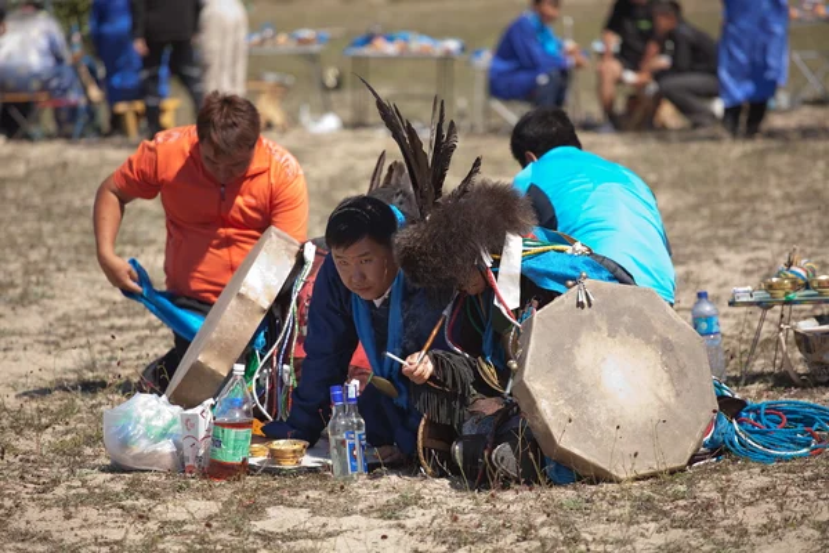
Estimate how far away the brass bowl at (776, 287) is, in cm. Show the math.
Opposite edges: (764, 287), (791, 287)
True span ≈ 11.5 cm
Span in pixels = 791 − 764 = 27 px
Focal length ≈ 2560 px
Depth = focal length × true span / span in pixels = 2560 × 11.5 / 27 = 1090.4 cm
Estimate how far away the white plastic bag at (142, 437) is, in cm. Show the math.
Opposite edges: (102, 432), (181, 432)
True span ≈ 29.1 cm
Span in pixels = 181 − 102 = 79 px
Depth = focal length × true span / span in pixels = 2560 × 29.1 / 79 = 943.0 cm
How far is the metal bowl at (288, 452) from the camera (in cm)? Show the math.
Opposite edges: (268, 446), (308, 446)
True span ≈ 14.6 cm
Span in pixels = 308 − 268 = 40 px
Depth = focal length × true span / span in pixels = 2560 × 14.6 / 40 = 934.4 cm
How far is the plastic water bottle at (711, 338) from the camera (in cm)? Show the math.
Opposite edges: (701, 290), (714, 376)
True span ≈ 38.4 cm
Span in pixels = √((714 − 701)² + (376 − 290)²) = 87 px
Depth = focal length × true span / span in pixels = 2560 × 38.4 / 87 = 1129.9 cm
